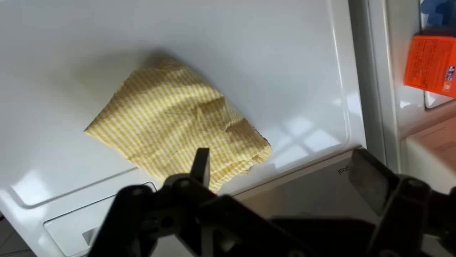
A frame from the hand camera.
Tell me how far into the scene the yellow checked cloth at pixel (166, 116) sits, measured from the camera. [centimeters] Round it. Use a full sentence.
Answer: From the lens, the yellow checked cloth at pixel (166, 116) is about 41 cm away.
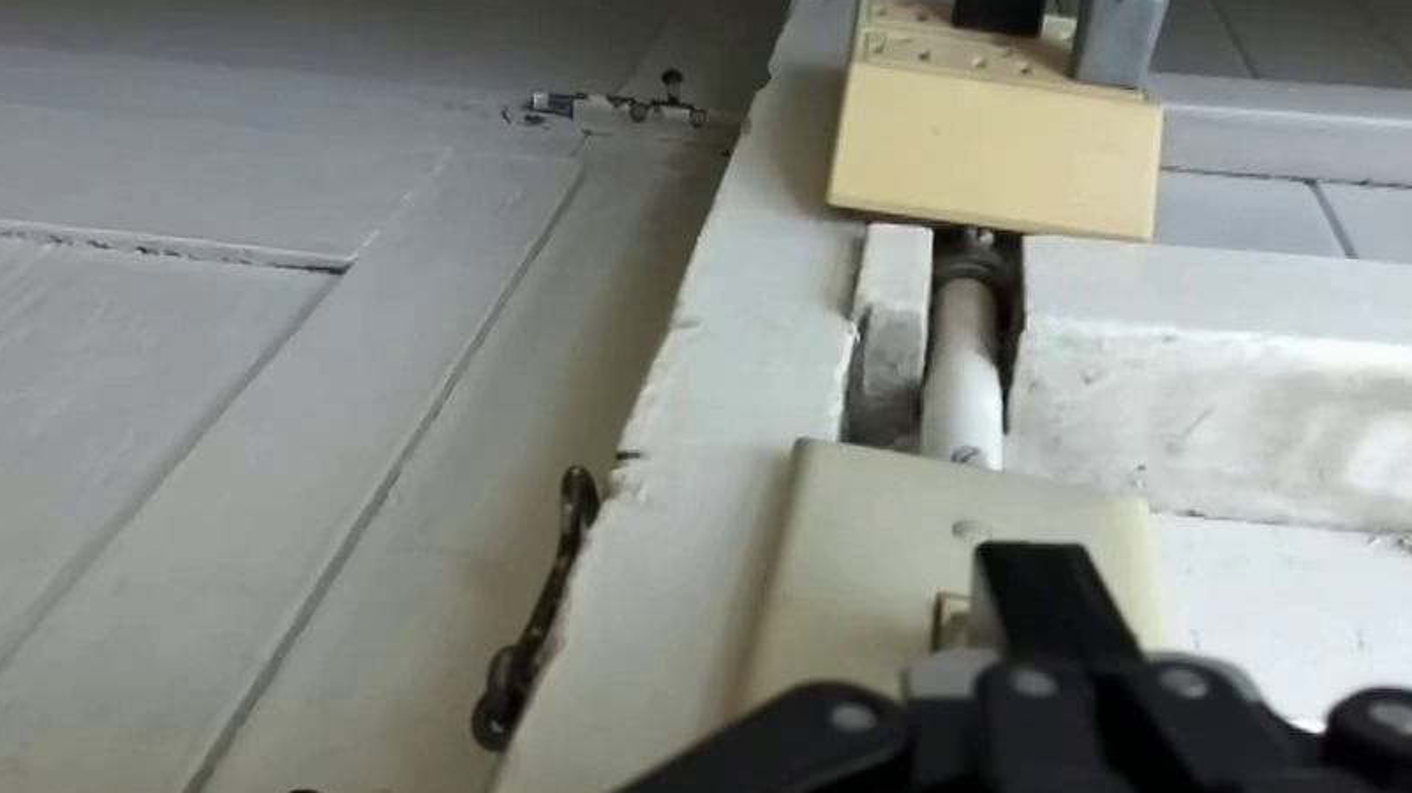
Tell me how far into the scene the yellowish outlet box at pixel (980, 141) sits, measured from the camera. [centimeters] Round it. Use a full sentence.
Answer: From the lens, the yellowish outlet box at pixel (980, 141) is about 34 cm away.
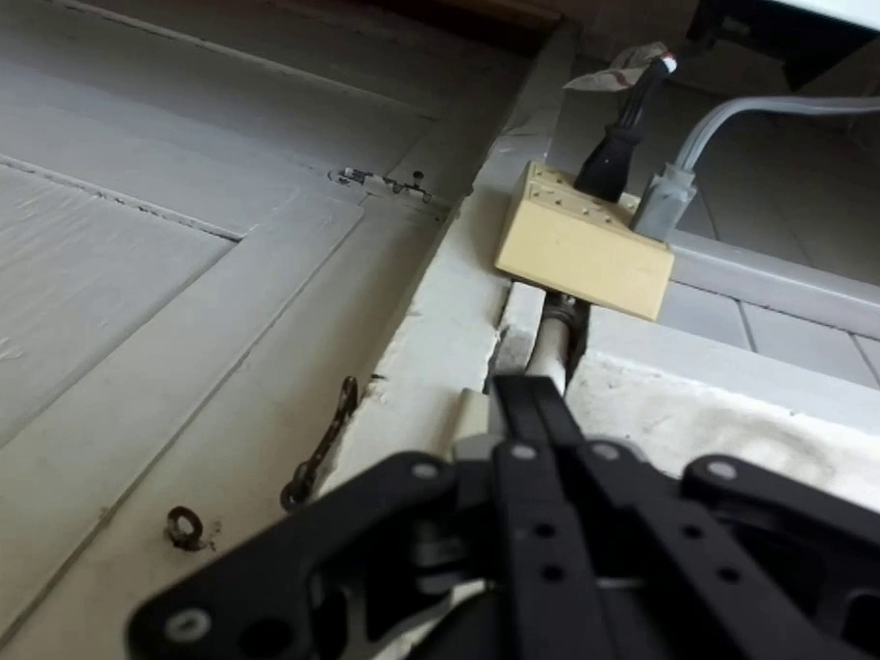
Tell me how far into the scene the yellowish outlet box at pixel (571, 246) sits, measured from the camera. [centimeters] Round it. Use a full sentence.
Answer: From the lens, the yellowish outlet box at pixel (571, 246) is about 36 cm away.
